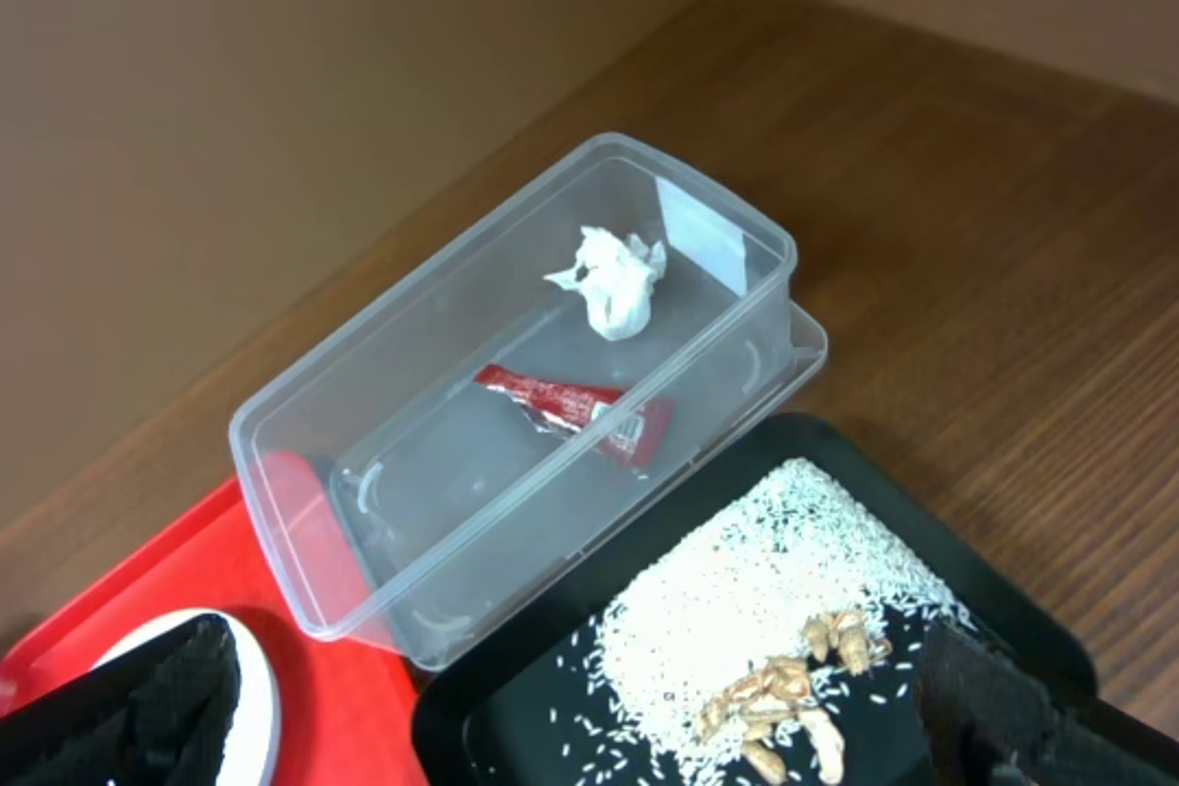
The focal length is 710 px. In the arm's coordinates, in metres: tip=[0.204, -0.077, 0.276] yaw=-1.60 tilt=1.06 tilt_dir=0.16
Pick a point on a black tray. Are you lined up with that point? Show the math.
Black tray: at (487, 741)
Where the gripper would land, going straight down: below the picture
Offset right in the picture ≈ -0.148 m
Offset up in the picture ≈ 0.035 m
Picture right, in the arm's axes = (cos(yaw), sin(yaw)) = (cos(-1.60), sin(-1.60)) = (-0.029, -1.000)
Picture up, in the arm's axes = (-sin(yaw), cos(yaw)) = (1.000, -0.029)
Move = offset right × picture right + offset up × picture up = -0.148 × (-0.029, -1.000) + 0.035 × (1.000, -0.029) = (0.039, 0.147) m
Goal = tip + move = (0.204, -0.077) + (0.039, 0.147) = (0.243, 0.070) m
Distance to move = √(0.039² + 0.147²) = 0.152 m
Lined up (within 0.02 m)? 0.152 ≥ 0.02, so no
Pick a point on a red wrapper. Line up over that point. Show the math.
Red wrapper: at (562, 405)
Where the gripper would land, going straight down: below the picture
Offset right in the picture ≈ -0.101 m
Offset up in the picture ≈ 0.227 m
Picture right, in the arm's axes = (cos(yaw), sin(yaw)) = (cos(-1.60), sin(-1.60)) = (-0.029, -1.000)
Picture up, in the arm's axes = (-sin(yaw), cos(yaw)) = (1.000, -0.029)
Move = offset right × picture right + offset up × picture up = -0.101 × (-0.029, -1.000) + 0.227 × (1.000, -0.029) = (0.230, 0.094) m
Goal = tip + move = (0.204, -0.077) + (0.230, 0.094) = (0.434, 0.017) m
Distance to move = √(0.230² + 0.094²) = 0.248 m
Lined up before the move (within 0.02 m)? 0.248 ≥ 0.02, so no
